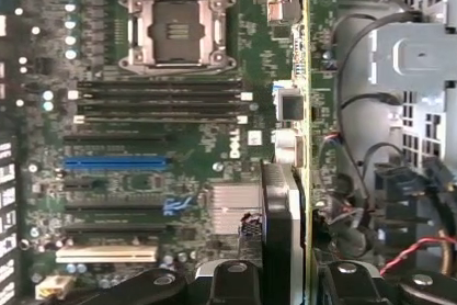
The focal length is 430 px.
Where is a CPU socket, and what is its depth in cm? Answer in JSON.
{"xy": [176, 32], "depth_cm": 38.2}
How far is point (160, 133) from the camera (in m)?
0.385
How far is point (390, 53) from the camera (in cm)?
31.1
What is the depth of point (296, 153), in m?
0.153
